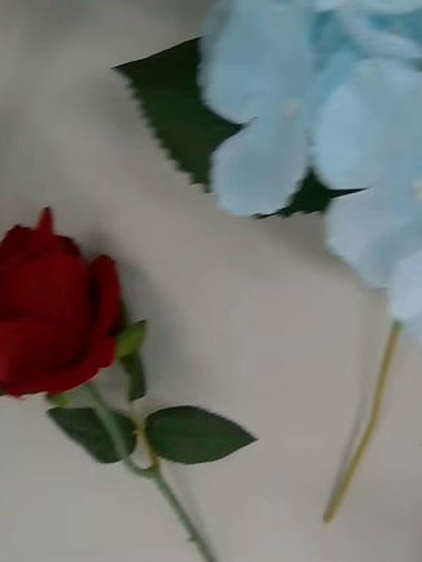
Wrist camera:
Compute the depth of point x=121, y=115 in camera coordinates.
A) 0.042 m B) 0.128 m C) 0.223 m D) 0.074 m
C

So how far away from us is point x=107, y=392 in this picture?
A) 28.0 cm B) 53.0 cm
A

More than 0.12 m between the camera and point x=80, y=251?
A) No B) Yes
B

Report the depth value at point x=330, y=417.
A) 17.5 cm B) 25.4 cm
B

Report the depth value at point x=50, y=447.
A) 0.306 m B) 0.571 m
A

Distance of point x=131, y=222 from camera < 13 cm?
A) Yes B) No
B

